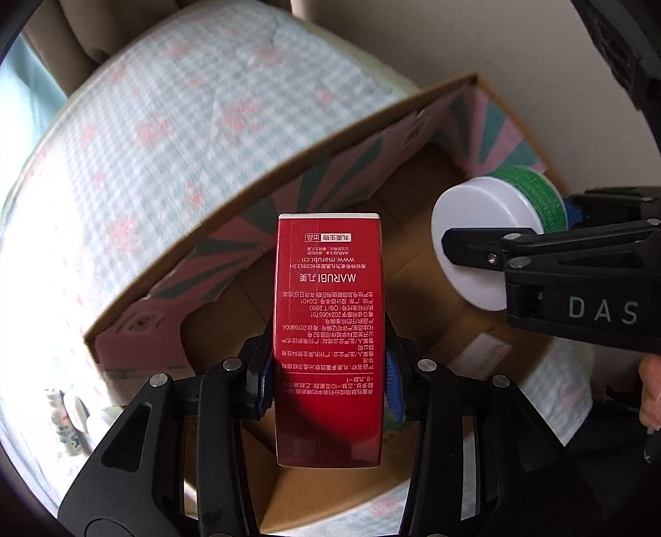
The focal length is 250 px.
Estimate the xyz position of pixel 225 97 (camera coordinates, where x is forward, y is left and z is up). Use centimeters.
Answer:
(22.3, 11.5, 16.9)

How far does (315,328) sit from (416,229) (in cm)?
15.2

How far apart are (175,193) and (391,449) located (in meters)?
0.269

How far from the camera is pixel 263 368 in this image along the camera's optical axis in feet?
0.246

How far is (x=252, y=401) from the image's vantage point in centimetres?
6.4

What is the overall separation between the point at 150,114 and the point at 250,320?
26.8 centimetres

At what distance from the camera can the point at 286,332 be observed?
86mm

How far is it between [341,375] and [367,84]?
0.270m

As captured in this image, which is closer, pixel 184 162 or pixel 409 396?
pixel 409 396

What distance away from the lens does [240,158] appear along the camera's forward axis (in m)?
0.214

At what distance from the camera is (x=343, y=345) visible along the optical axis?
8.5 centimetres

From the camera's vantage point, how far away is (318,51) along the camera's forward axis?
0.235 metres

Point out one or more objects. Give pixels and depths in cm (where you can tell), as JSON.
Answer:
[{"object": "tall red carton", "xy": [329, 331], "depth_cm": 8.6}, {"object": "jar", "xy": [475, 206], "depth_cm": 10.5}, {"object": "open cardboard box", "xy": [265, 231], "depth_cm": 15.3}, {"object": "small white bottle", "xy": [62, 426]}]

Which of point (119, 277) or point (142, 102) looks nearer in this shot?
point (119, 277)

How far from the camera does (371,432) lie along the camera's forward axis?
0.075m

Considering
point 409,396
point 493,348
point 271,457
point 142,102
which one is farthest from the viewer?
point 142,102

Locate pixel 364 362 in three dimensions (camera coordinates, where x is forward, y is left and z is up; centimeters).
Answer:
(8.3, -1.2, -3.8)

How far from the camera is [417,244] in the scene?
0.681ft
